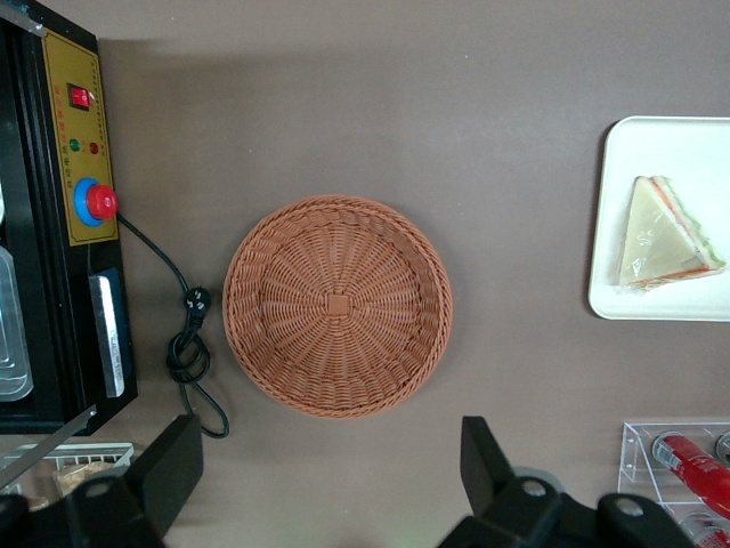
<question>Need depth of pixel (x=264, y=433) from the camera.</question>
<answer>Approximately 25.9 inches</answer>
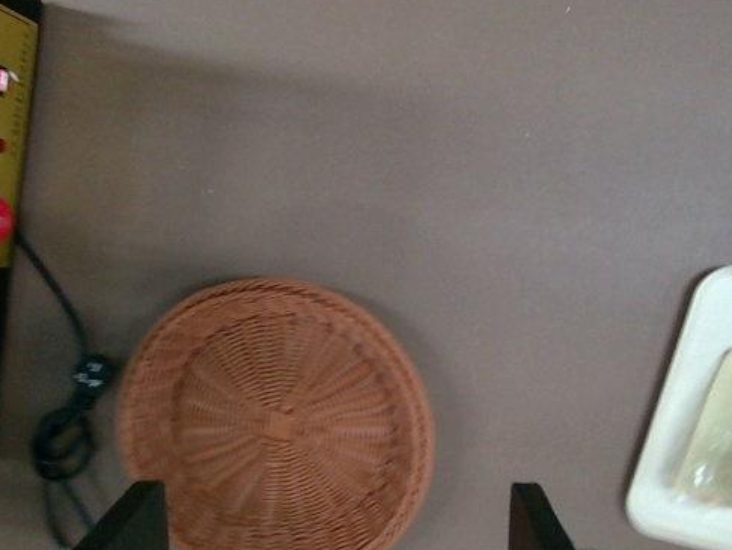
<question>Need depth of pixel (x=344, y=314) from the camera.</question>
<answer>Approximately 19.8 inches</answer>
